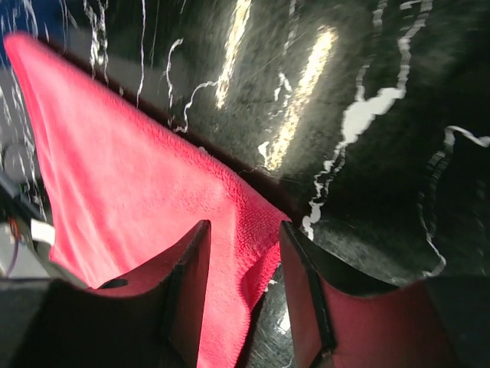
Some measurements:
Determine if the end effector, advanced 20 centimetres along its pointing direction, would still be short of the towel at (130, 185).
No

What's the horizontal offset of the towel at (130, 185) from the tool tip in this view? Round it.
Probably 9 centimetres to the left.

